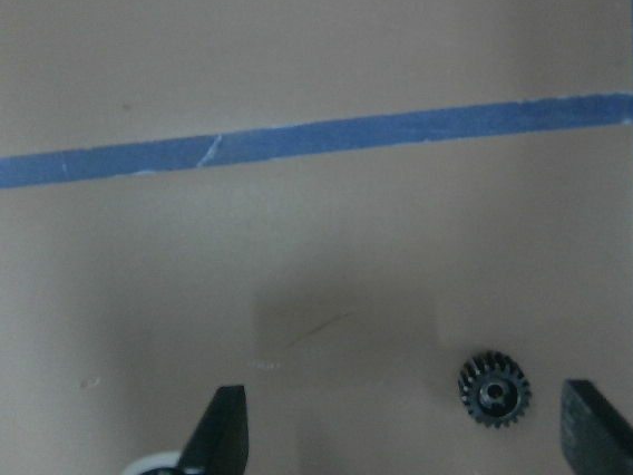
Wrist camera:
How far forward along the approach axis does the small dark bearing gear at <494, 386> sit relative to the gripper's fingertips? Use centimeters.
0.9 centimeters.

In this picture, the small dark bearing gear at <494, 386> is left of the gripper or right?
Right.

